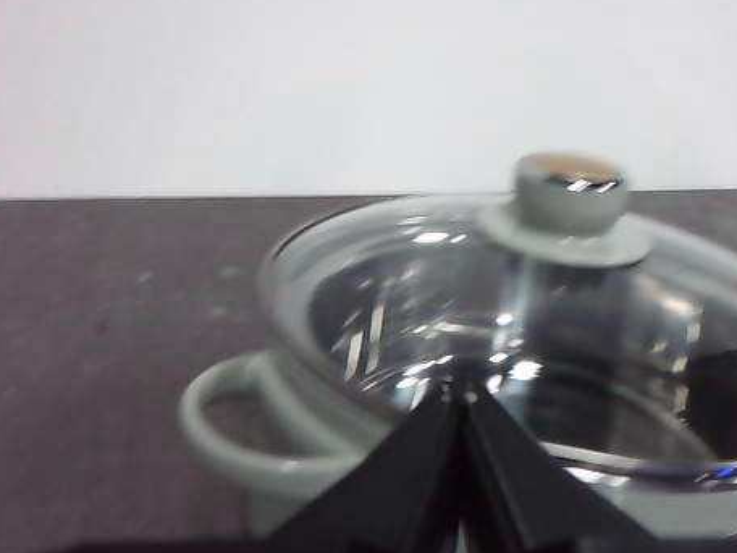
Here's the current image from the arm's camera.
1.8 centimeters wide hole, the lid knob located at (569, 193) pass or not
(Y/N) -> N.
